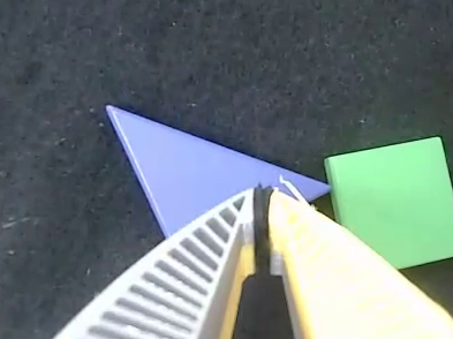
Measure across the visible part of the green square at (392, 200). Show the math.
Real size ≈ 3.5 cm
Edges: (381, 147), (408, 267)
Size in the image = √((408 - 381)² + (267 - 147)²) = 123 px
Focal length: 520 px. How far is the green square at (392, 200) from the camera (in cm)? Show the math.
Distance = focal length × real size / size in the image = 520 × 3.5 / 123 = 14.8 cm
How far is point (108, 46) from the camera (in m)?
0.15
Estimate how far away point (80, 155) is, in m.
0.15
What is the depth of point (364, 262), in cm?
10.3
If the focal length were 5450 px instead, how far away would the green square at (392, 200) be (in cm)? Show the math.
Distance = focal length × real size / size in the image = 5450 × 3.5 / 123 = 155.1 cm
